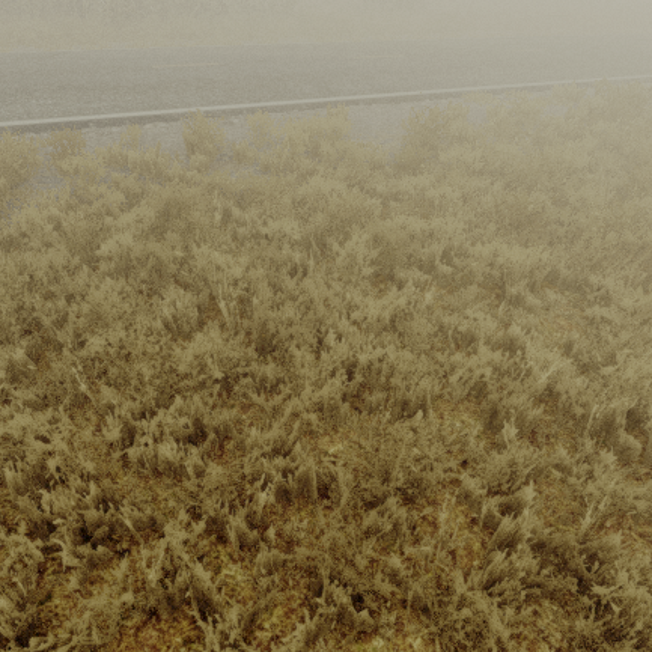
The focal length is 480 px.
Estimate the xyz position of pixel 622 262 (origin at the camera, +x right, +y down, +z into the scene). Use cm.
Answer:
(339, -72, 594)

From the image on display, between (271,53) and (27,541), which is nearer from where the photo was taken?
(27,541)

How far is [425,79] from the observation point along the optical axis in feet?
42.6

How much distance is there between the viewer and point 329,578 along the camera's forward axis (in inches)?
110

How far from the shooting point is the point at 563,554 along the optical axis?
120 inches

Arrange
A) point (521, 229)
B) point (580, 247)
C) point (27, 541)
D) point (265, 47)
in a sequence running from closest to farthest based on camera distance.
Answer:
point (27, 541) < point (580, 247) < point (521, 229) < point (265, 47)

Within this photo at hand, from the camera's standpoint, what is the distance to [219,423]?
11.6 ft

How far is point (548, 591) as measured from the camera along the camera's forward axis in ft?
9.41

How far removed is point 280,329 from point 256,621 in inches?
89.4

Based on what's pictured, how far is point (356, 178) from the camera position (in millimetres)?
7648

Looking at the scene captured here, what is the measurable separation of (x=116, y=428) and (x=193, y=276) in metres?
1.98

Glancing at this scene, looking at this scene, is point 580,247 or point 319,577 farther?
point 580,247

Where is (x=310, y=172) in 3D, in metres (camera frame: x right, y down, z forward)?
(-0.27, -2.39, 7.63)

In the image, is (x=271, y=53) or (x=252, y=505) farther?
(x=271, y=53)

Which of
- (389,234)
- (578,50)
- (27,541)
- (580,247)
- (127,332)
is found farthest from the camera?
(578,50)

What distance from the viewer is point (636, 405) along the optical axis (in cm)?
424

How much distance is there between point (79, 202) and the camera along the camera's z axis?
6445mm

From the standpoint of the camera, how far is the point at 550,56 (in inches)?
651

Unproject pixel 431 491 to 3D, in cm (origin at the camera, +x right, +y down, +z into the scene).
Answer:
(71, 115, 338)

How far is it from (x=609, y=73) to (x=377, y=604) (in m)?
17.3

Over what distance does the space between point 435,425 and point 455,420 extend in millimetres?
713

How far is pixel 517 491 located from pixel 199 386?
8.30ft
